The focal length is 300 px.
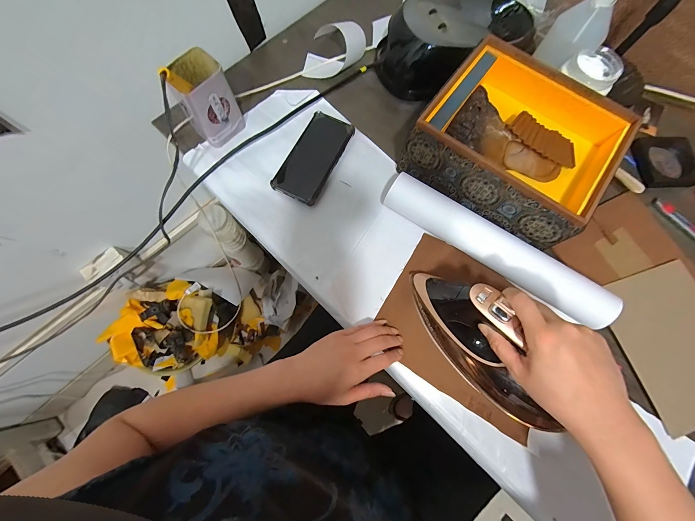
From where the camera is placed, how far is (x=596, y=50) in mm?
445

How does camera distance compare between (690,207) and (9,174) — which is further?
(690,207)

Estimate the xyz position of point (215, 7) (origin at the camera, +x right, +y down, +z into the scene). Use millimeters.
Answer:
(-253, -487, 575)

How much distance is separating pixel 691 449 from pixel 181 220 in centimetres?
103.8

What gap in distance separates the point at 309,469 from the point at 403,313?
239mm

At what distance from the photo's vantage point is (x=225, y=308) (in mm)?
1138

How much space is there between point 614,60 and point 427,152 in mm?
311

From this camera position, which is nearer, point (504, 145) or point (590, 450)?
point (590, 450)

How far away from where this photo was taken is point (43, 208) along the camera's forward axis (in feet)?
1.81

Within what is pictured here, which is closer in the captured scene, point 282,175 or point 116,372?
point 282,175

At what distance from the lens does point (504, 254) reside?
0.42 m

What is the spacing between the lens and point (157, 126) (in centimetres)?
53.6

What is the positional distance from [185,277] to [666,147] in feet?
4.04

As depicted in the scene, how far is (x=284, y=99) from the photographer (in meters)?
0.53

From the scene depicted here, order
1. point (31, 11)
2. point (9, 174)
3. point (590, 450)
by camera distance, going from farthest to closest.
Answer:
point (9, 174) > point (31, 11) > point (590, 450)

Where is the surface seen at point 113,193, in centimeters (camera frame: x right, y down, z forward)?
(-49.6, -14.3, 63.4)

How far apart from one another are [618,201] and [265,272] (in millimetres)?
996

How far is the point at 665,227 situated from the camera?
0.50 m

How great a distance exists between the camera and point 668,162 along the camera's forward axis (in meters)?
0.52

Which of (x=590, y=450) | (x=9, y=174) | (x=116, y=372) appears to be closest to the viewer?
(x=590, y=450)

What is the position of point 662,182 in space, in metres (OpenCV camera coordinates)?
(0.538, -0.134, 0.510)

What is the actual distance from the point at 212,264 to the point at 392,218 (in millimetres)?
812

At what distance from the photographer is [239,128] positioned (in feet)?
1.68
